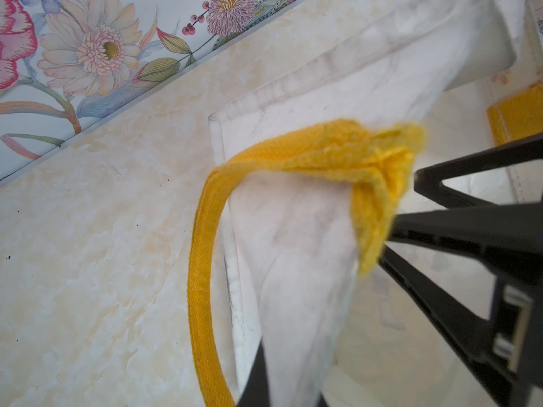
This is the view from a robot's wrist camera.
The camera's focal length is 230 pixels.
In this image, the depth of the spot at <30, 383> is roughly 31 centimeters.
From the viewpoint of this photo, the worktop at <65, 247> is 33 centimeters away.
The distance from the camera to the spot at <18, 56> is 26 centimeters.
By my estimate, the spot at <64, 366> is 31 centimeters from the camera.
The camera sees the spot at <12, 33> at a depth of 24 centimeters.
